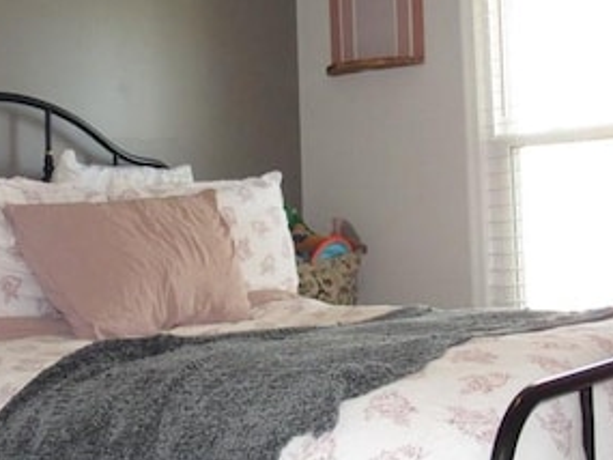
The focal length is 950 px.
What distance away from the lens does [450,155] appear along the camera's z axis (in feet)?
12.1

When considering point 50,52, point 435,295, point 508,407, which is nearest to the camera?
point 508,407

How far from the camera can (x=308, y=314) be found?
2543 millimetres

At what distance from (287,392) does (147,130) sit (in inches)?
88.2

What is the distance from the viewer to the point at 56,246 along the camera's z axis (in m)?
2.24

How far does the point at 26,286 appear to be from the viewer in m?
2.33

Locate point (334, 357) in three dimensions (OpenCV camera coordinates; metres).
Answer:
(0.05, 0.21, 1.58)

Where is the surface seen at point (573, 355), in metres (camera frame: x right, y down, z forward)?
(0.43, 0.20, 1.56)

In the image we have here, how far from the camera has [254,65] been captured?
3.93 m

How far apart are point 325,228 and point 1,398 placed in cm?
241

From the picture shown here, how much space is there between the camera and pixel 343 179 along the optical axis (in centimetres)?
400

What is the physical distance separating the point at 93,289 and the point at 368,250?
6.12 ft

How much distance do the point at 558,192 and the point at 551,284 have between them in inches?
13.2

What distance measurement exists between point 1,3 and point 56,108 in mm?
372

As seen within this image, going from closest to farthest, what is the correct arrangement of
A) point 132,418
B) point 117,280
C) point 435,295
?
point 132,418, point 117,280, point 435,295

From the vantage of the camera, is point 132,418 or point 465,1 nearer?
point 132,418

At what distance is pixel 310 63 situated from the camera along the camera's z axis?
13.5 feet

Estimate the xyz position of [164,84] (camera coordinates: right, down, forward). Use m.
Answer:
(-0.53, -0.54, 3.55)

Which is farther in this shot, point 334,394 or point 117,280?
point 117,280

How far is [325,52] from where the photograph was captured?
405cm

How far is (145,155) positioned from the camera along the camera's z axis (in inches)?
136

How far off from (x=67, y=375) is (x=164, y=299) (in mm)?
582

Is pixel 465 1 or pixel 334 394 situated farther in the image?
pixel 465 1
